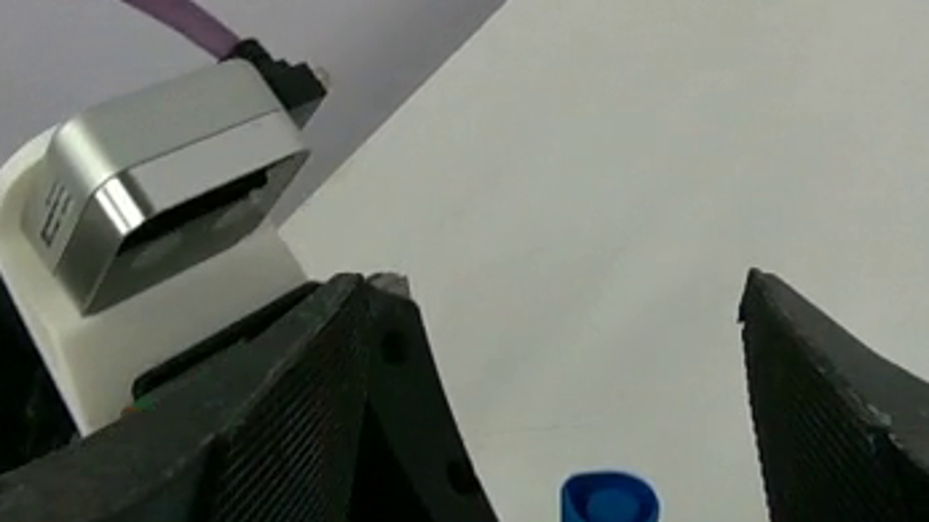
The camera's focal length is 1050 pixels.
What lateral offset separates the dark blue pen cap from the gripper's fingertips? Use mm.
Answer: 9 mm right
